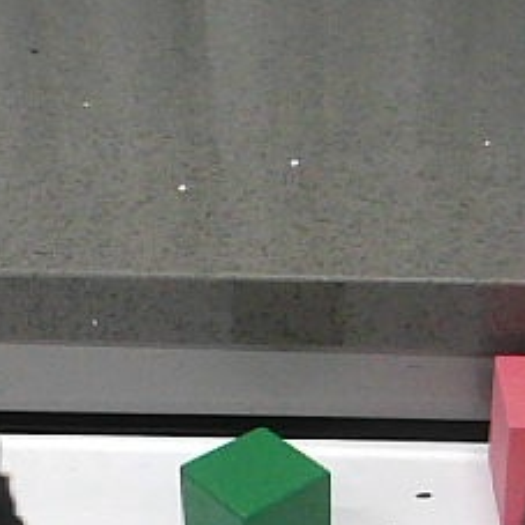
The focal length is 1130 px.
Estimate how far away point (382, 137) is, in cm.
72.8
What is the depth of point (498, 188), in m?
0.647
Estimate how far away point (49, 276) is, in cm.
56.1
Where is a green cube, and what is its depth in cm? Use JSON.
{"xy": [255, 512], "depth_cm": 46.6}
